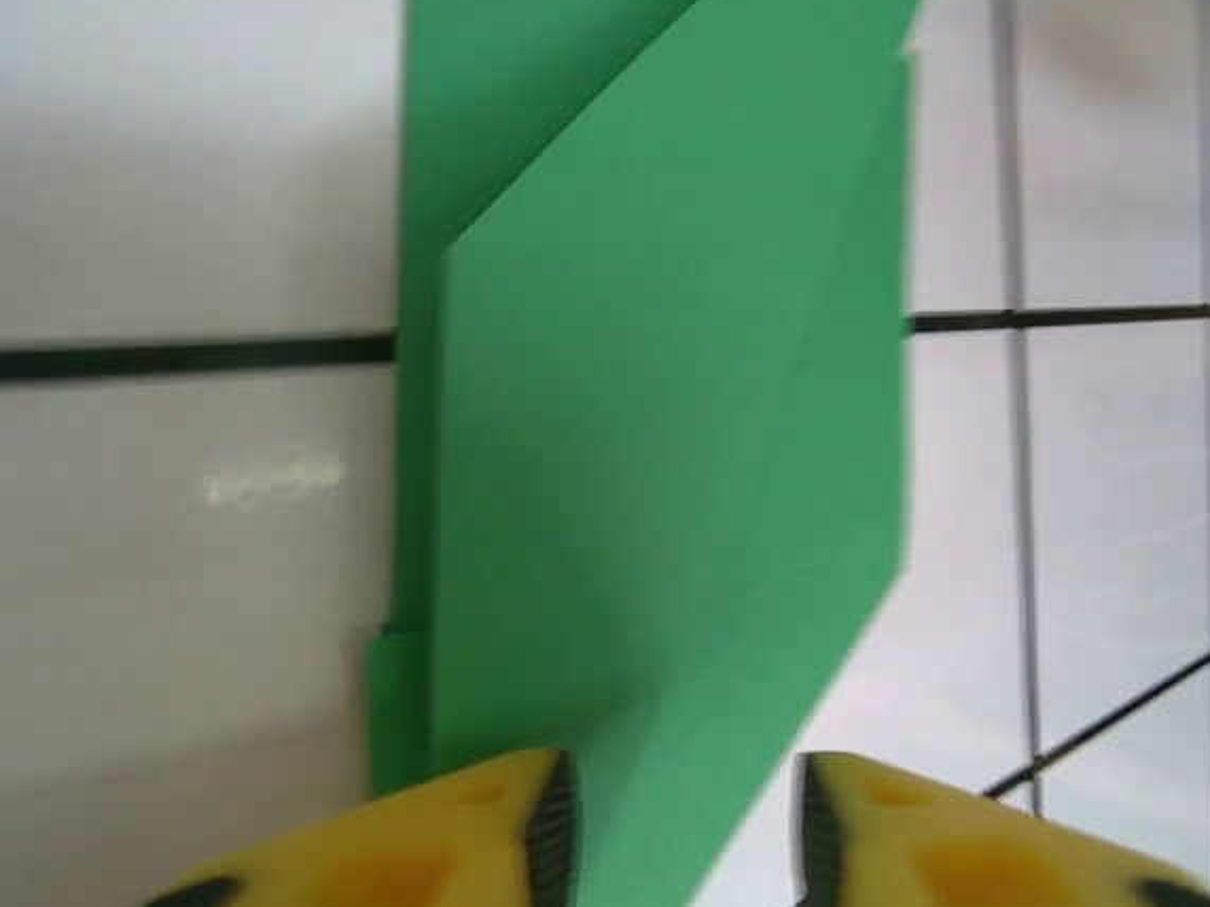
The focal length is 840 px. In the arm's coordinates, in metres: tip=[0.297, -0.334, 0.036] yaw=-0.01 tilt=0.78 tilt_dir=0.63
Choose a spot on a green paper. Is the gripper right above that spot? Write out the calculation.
Green paper: at (670, 490)
Spot straight below the gripper: (568, 731)
Gap right in the image ≈ 0.017 m
Gap up in the image ≈ 0.032 m
Image right, in the arm's axes = (cos(yaw), sin(yaw)) = (cos(-0.01), sin(-0.01)) = (1.000, -0.010)
Image up, in the arm's axes = (-sin(yaw), cos(yaw)) = (0.010, 1.000)
Move = gap right × image right + gap up × image up = 0.017 × (1.000, -0.010) + 0.032 × (0.010, 1.000) = (0.017, 0.032) m
New position = tip + move = (0.297, -0.334) + (0.017, 0.032) = (0.314, -0.302) m
Distance to move = √(0.017² + 0.032²) = 0.036 m
Lined up (within 0.02 m)? 0.036 ≥ 0.02, so no
